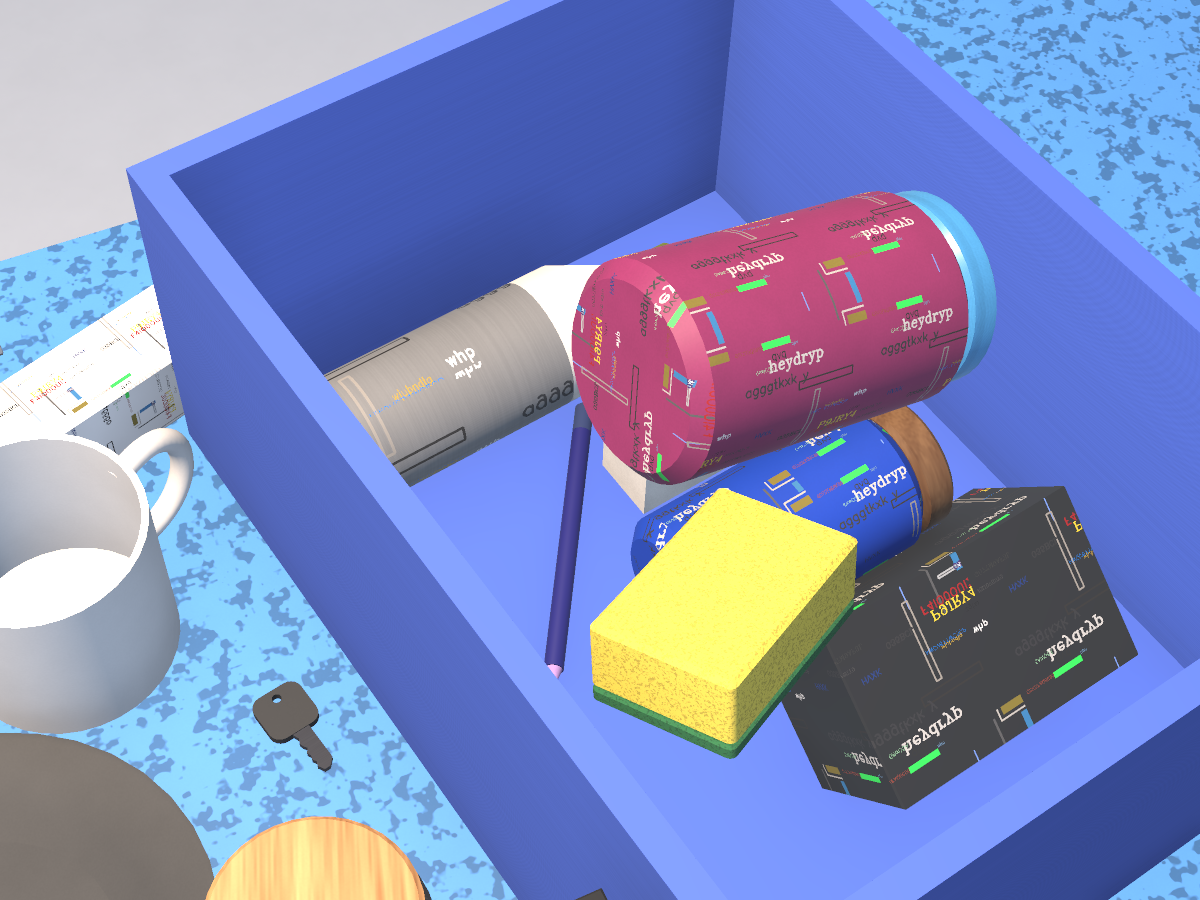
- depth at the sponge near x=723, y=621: 25.5 in
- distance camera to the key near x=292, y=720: 31.8 in
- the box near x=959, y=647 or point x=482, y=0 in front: the box near x=959, y=647
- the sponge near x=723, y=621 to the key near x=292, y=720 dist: 9.3 in
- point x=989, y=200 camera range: 31.3 in
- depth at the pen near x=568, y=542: 33.6 in
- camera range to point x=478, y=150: 33.8 in
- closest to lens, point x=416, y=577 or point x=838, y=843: point x=416, y=577
